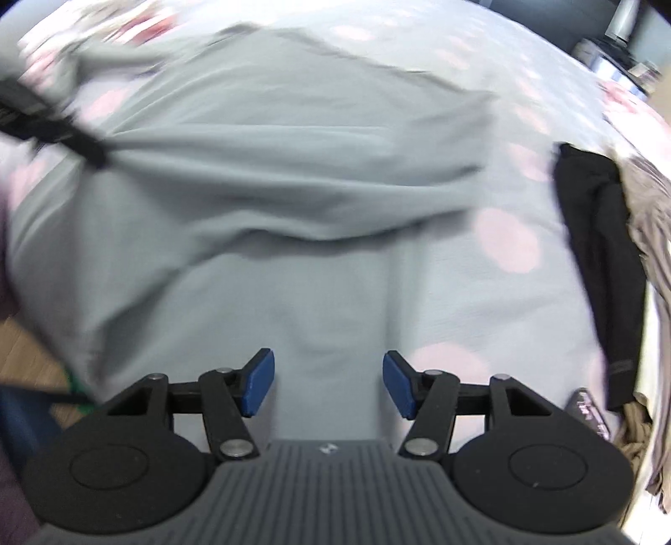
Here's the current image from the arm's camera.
Tell me which of the point at x=379, y=492 and the phone at x=587, y=413 sits nearer to the lens.
=> The point at x=379, y=492
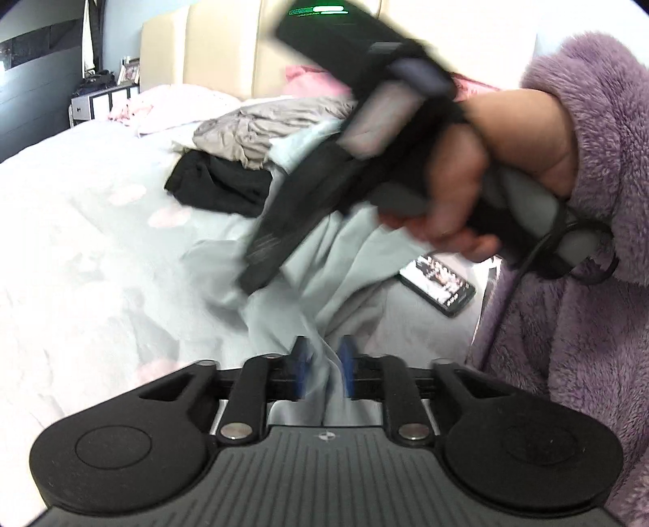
Tell me which of the point at x=122, y=178 and the phone at x=440, y=284 sits nearer to the lens.
=> The phone at x=440, y=284
